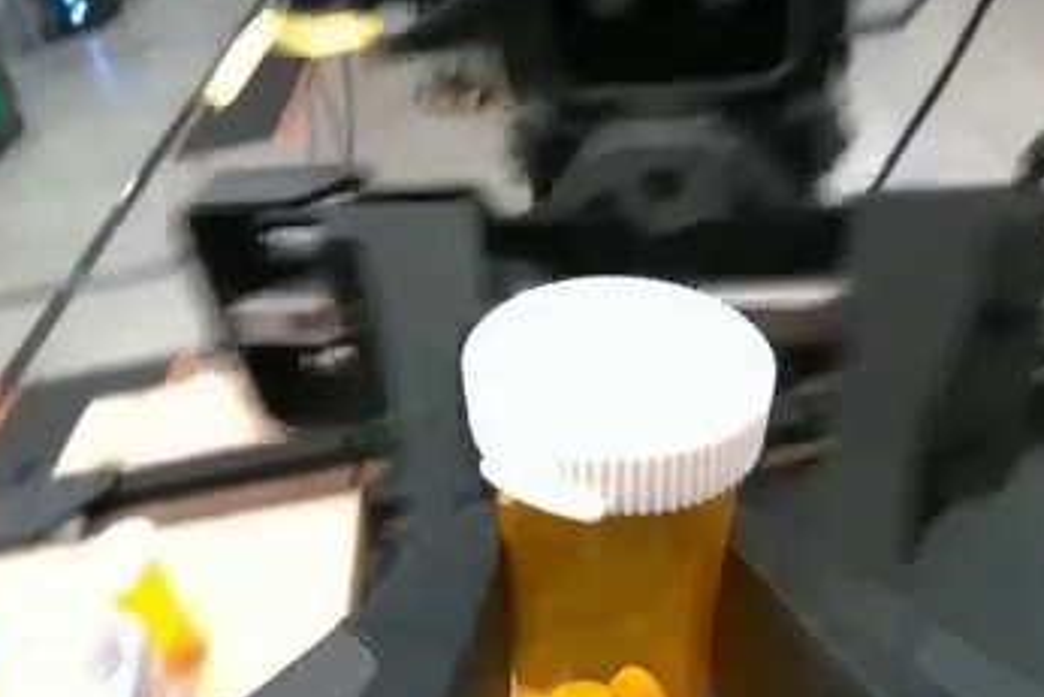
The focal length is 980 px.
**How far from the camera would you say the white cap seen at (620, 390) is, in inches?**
approximately 3.1 inches

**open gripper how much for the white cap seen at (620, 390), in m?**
approximately 0.025 metres

